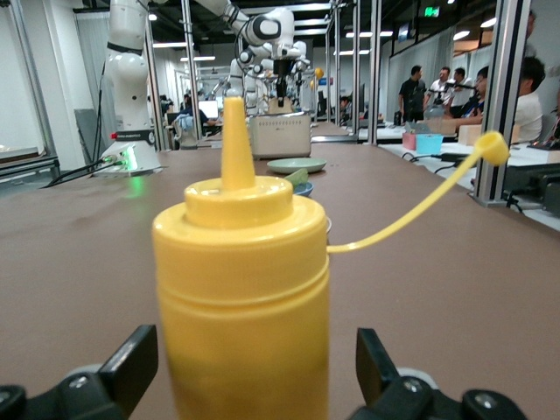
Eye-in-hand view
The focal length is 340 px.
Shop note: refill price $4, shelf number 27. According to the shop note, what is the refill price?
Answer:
The refill price is $4.
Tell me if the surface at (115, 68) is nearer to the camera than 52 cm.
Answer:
No.
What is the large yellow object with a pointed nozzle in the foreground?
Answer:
A squeeze bottle
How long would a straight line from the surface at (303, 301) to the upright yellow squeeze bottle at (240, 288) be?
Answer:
2.1 cm.
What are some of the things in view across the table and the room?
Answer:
Squeeze bottle, green plate, basket, white robot arms, metal posts, people
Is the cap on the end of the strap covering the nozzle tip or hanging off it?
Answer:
The cap is off the nozzle, sticking out to the side on its strap.
